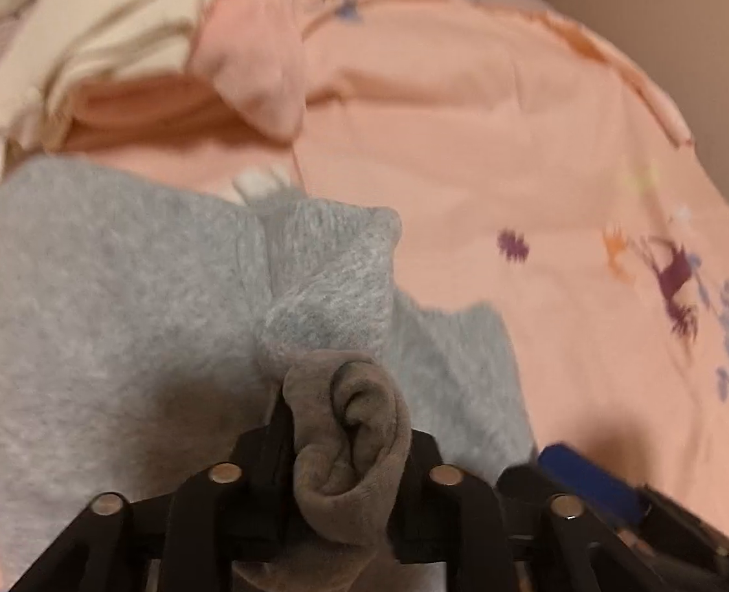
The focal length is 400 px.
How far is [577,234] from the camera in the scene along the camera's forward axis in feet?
0.938

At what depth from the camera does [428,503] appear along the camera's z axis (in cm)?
7.5

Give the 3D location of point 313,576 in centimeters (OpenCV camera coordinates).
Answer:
(-1.1, 6.6, 7.6)

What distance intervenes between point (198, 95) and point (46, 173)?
145mm

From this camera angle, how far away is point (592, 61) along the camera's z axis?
0.413 metres

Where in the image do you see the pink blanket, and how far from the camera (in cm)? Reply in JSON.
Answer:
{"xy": [509, 127], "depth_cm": 35.2}

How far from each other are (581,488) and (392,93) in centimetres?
32.7

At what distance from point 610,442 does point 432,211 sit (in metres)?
0.190

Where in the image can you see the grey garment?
(109, 307)

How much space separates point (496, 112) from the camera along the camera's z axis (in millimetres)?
357

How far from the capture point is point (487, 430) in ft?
0.562

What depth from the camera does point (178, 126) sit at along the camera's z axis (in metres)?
0.263

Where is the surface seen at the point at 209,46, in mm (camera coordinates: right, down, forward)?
(-87, -143, 184)

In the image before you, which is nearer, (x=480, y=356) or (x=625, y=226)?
(x=480, y=356)

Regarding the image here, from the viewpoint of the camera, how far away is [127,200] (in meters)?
0.144

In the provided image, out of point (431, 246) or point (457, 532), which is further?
point (431, 246)

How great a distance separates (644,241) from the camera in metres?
0.310

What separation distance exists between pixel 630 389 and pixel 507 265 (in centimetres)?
12.2
